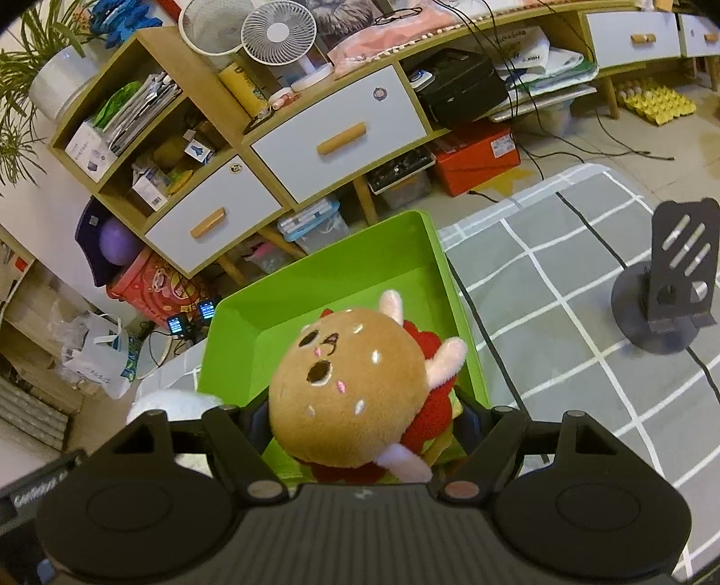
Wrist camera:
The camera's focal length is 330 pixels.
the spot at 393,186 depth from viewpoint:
85 centimeters
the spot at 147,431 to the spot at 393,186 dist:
87 centimeters
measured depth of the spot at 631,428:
16 centimeters
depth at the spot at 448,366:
11 centimeters
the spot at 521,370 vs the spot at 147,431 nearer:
the spot at 147,431
